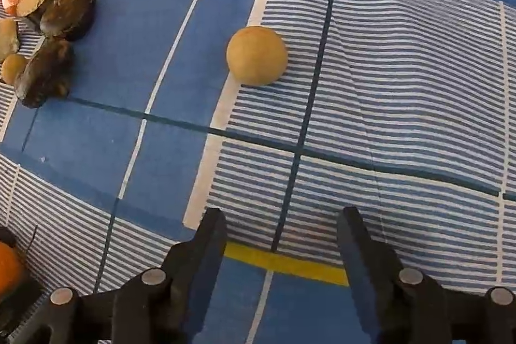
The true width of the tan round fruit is 2.7 cm.
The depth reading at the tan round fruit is 12.7 cm.
